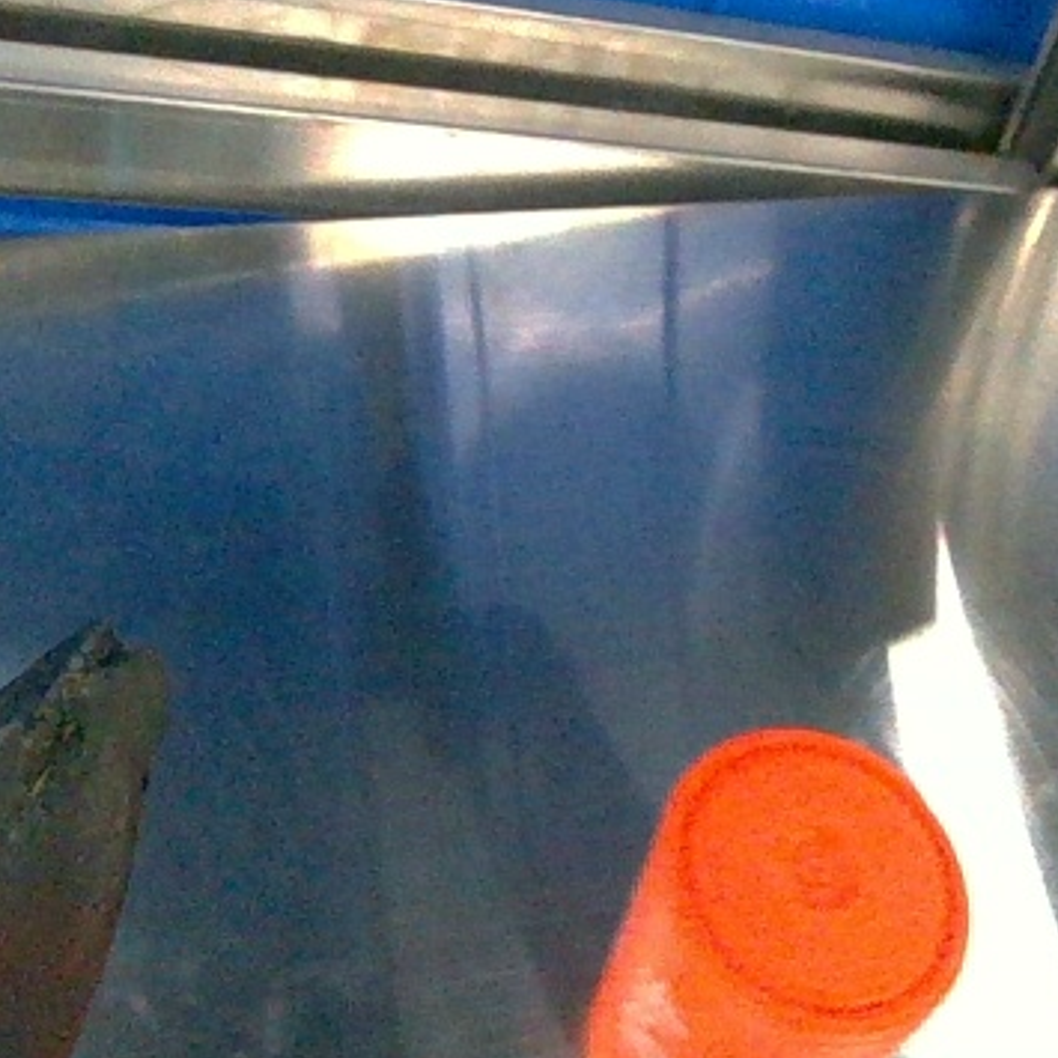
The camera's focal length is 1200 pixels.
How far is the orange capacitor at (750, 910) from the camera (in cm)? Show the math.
Actual span: about 5.1 cm
Opposite edges: (630, 910), (967, 910)
Apparent span = 967 - 630 = 337 px
Depth = focal length * actual span / apparent span = 1200 * 5.1 / 337 = 18.2 cm
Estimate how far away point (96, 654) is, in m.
0.09
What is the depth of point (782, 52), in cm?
50.5
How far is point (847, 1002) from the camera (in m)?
0.16
